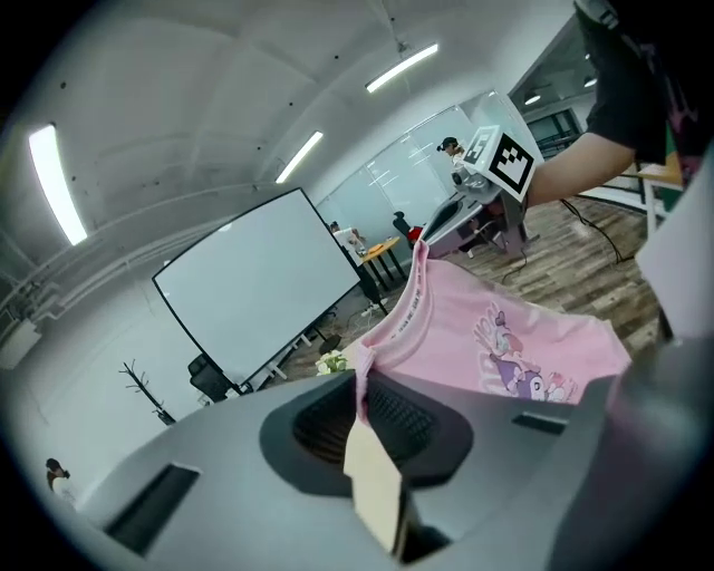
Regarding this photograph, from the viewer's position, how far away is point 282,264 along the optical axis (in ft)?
3.487

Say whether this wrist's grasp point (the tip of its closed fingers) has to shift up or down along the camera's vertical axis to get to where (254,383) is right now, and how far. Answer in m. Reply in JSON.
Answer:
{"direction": "down", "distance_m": 1.563}

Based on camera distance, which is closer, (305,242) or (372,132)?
(305,242)

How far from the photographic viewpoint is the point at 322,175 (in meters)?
3.439

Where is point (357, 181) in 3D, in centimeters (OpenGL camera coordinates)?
(0.7, 229.1, -327.0)

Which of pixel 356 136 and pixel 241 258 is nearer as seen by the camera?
pixel 241 258

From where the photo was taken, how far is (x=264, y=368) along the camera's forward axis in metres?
2.557

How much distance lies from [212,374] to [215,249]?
1.896 m

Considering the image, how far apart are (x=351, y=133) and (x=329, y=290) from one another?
11.836 feet

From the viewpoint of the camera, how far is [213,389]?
1568mm

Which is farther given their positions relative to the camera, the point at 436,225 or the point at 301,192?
the point at 301,192

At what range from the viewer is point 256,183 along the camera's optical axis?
7.957ft

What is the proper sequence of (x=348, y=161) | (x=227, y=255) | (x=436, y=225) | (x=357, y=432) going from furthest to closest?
1. (x=348, y=161)
2. (x=227, y=255)
3. (x=357, y=432)
4. (x=436, y=225)

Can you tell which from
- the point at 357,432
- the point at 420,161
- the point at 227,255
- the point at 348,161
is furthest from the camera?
the point at 348,161

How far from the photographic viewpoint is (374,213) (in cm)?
349.1

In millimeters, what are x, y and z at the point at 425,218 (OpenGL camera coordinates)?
(1389, 1413, -3141)

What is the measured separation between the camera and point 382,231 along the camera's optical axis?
3619 mm

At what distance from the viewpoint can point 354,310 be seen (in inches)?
126.70

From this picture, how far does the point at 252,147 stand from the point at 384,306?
12.455ft

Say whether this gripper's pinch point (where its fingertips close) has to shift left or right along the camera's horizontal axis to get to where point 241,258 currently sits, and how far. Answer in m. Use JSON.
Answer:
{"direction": "left", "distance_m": 0.734}

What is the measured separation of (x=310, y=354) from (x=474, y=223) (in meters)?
2.867

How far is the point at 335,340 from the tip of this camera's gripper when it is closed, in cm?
249.6

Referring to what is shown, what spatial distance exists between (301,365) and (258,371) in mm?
1710

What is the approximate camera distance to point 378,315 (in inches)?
98.22

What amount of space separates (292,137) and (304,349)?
417.4cm

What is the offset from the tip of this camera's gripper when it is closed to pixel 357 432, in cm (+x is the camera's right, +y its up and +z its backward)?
(-0.7, -33.9, -26.2)

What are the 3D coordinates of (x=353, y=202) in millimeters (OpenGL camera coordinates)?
(-93, 1910, -3534)
